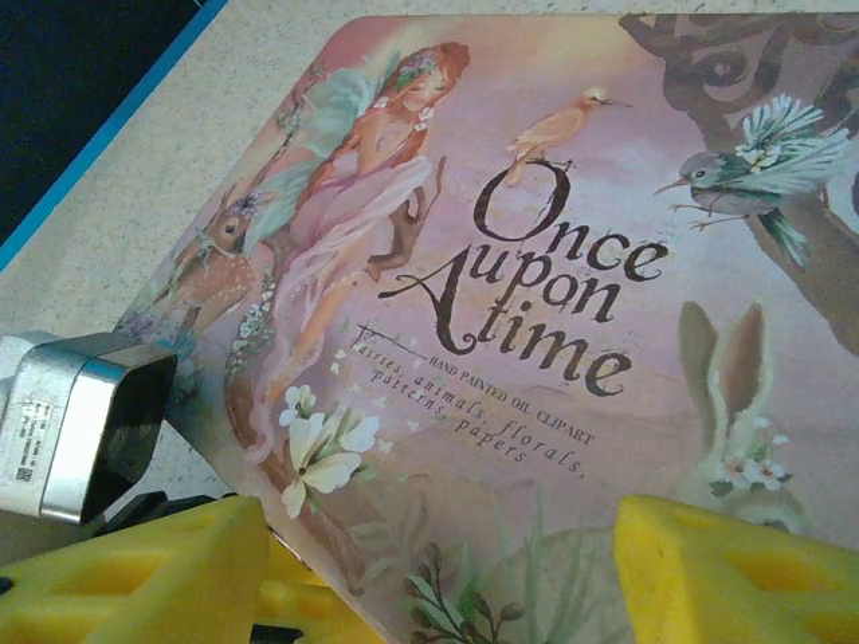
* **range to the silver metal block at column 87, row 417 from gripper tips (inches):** 4
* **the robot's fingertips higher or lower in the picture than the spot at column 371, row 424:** lower
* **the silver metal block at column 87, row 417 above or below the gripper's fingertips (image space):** above
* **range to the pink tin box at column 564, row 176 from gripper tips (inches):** 4
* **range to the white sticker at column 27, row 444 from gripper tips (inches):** 4
